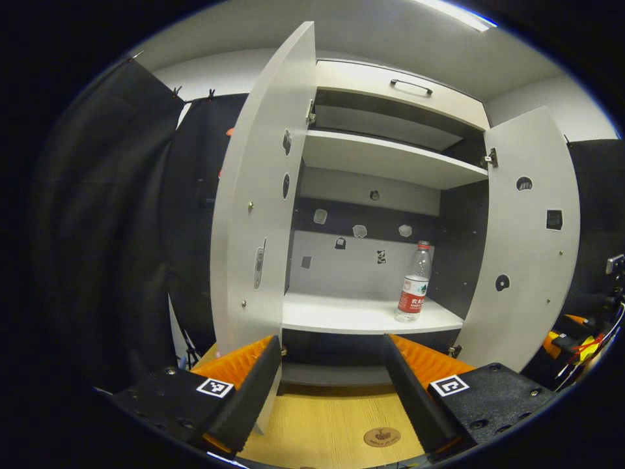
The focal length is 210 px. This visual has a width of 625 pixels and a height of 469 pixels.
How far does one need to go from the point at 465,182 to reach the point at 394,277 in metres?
0.436

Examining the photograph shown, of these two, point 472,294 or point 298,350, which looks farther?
point 298,350

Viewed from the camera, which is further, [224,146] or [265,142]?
[224,146]

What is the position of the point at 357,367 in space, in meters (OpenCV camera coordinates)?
(0.119, 0.436, 0.479)

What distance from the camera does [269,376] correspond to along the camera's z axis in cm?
10.7

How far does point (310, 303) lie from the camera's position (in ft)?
1.776

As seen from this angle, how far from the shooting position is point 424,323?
42.4 centimetres

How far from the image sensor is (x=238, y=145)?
138 millimetres

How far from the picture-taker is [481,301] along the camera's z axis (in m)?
0.351

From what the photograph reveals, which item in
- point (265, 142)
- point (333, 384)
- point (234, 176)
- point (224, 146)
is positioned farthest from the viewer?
point (224, 146)

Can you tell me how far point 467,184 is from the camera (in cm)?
48.7

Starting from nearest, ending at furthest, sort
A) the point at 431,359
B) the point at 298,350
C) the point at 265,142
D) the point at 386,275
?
the point at 431,359 < the point at 265,142 < the point at 298,350 < the point at 386,275

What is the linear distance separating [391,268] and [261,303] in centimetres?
55.5

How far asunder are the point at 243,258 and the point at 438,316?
553 millimetres

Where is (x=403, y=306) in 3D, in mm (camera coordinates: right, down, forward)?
(215, 196, 437)

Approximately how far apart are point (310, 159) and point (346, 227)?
0.895ft

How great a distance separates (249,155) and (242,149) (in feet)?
0.035

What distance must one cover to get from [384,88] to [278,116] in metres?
0.383

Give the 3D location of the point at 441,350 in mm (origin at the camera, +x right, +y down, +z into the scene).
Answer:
(375, 393, 439)

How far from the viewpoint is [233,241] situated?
0.487ft

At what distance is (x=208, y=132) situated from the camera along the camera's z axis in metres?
0.803

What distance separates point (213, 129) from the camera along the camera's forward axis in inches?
31.70

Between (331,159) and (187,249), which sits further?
(187,249)
